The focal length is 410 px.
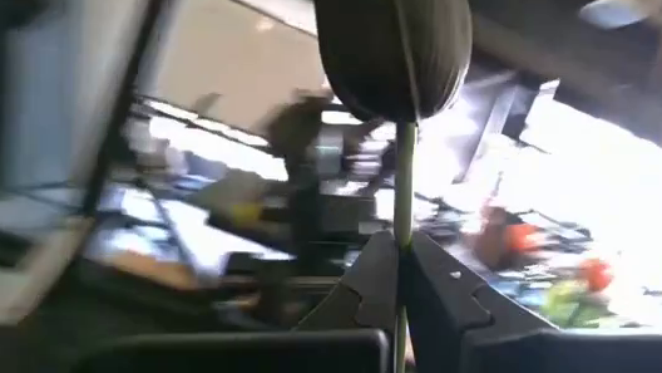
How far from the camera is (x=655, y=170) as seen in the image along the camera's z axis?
11.410ft

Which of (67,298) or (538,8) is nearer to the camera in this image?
(67,298)

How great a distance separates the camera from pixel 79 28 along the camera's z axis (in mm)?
2647

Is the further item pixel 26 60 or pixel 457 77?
pixel 26 60

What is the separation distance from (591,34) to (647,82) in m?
0.70

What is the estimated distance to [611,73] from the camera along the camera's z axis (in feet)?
10.87

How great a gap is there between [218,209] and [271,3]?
8.356 ft

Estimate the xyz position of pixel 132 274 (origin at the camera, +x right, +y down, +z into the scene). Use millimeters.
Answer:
(-322, 143, 693)

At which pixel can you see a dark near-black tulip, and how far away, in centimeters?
(394, 29), 9.6 centimeters

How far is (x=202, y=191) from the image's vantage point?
44.91 inches

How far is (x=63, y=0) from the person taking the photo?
2511mm

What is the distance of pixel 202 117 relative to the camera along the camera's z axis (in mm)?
3256

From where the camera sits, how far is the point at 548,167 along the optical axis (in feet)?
11.41

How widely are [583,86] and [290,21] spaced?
2.55m

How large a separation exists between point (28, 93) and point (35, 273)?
248.5cm

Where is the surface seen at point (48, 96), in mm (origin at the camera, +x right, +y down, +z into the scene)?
(-1720, -553, 2611)

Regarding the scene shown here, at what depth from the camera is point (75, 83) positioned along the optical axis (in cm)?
272.5

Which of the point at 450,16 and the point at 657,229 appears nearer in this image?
the point at 450,16
